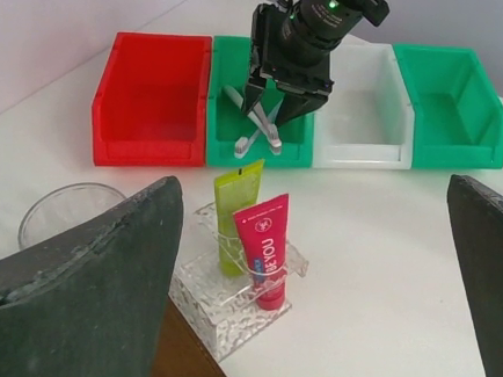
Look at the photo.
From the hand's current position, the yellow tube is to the left.
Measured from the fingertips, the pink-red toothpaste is 25.0 centimetres away.
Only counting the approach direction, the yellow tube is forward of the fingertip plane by 14.3 centimetres.
